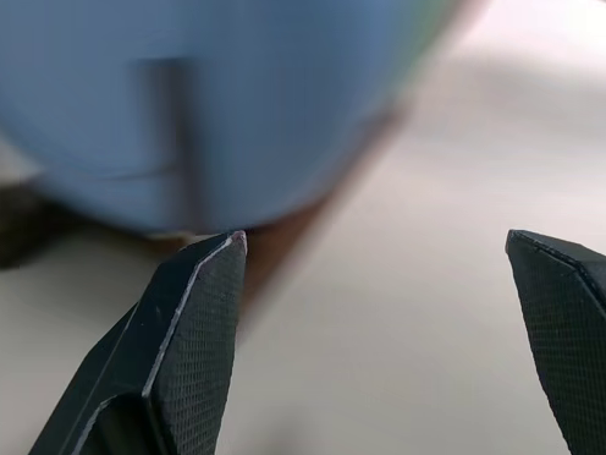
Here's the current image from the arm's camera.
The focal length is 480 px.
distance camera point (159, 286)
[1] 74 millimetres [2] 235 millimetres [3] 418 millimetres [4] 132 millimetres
[1] 74 millimetres
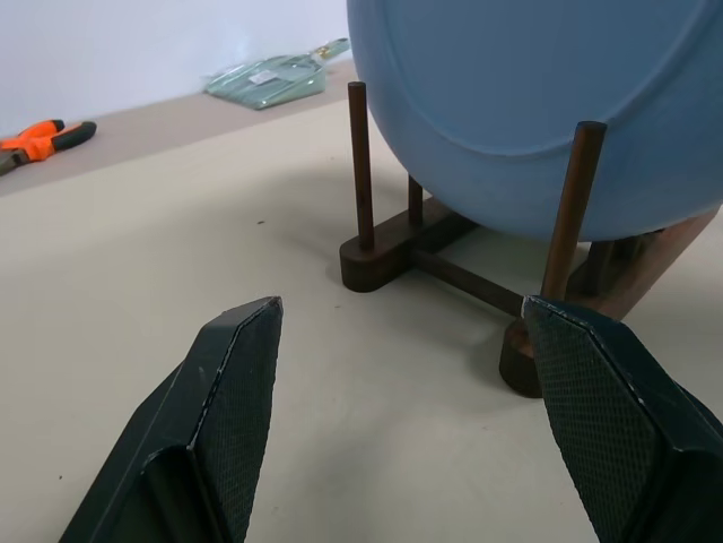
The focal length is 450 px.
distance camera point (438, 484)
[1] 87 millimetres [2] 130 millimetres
[2] 130 millimetres
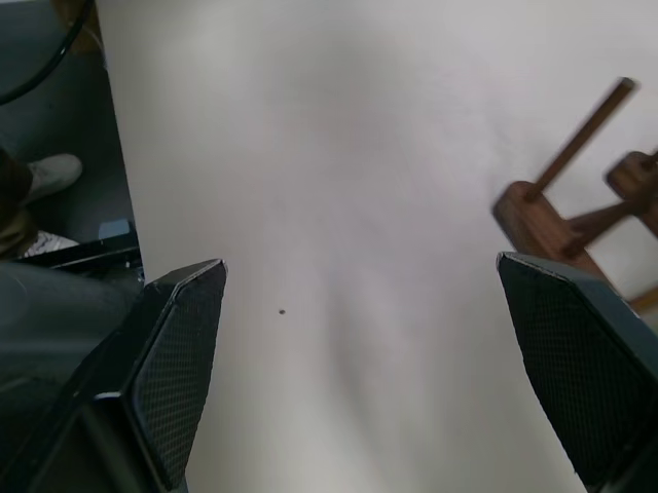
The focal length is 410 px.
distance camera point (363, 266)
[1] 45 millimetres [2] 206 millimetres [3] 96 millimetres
[2] 206 millimetres
